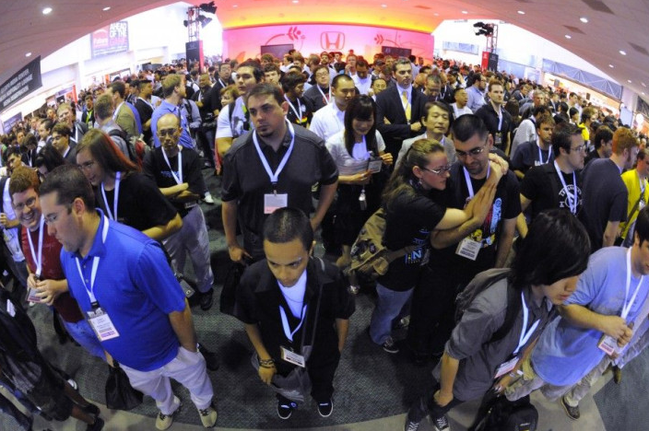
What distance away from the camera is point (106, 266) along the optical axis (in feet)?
5.57

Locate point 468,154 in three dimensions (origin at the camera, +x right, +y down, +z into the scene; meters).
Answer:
(0.80, -0.34, 2.21)

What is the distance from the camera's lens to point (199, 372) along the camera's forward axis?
2.25m

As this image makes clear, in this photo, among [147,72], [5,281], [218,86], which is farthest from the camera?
[147,72]

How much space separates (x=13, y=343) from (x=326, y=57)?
10.5 m

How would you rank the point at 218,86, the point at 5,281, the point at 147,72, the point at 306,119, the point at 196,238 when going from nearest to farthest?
the point at 196,238 → the point at 5,281 → the point at 306,119 → the point at 218,86 → the point at 147,72

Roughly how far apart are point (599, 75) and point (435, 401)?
64.2ft

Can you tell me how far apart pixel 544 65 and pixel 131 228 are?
22.2m

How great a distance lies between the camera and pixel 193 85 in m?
8.57

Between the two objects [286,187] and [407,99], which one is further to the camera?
[407,99]

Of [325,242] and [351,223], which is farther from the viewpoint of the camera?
[325,242]

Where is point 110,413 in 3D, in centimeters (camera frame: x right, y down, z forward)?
(-137, 127, 258)

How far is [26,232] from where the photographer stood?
7.52ft

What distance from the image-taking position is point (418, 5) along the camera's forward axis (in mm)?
17322

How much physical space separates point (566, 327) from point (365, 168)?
6.03 ft

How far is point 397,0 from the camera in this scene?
16.6 meters

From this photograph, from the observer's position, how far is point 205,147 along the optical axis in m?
6.16

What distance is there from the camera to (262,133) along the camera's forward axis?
2.17m

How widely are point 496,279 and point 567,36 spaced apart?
413 inches

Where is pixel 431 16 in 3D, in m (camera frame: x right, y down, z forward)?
(5.49, -10.20, 20.43)

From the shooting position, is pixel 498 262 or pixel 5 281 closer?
pixel 498 262

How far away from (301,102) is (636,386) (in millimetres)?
4187

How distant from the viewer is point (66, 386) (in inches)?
91.7
